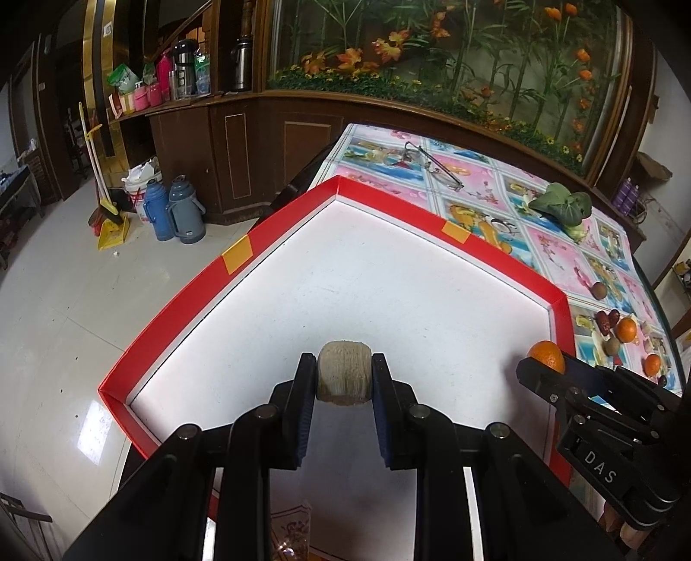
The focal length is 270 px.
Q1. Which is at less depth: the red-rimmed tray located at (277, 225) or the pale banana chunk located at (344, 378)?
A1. The pale banana chunk

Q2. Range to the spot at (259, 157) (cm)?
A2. 116.7 centimetres

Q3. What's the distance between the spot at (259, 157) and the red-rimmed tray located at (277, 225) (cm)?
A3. 122.2 centimetres

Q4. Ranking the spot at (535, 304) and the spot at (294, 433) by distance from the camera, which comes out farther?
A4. The spot at (535, 304)

